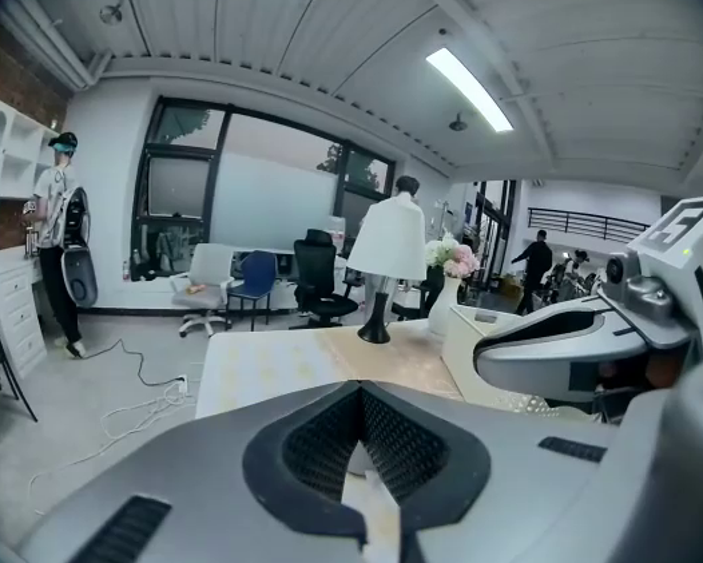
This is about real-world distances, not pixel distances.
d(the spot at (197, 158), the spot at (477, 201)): 5.25m
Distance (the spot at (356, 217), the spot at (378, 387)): 3.15m
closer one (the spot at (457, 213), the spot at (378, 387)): The spot at (378, 387)
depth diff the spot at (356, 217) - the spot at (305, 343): 2.58m
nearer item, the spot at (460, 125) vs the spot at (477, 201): The spot at (460, 125)
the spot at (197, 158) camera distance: 1.86m
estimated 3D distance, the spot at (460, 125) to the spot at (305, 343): 2.45m
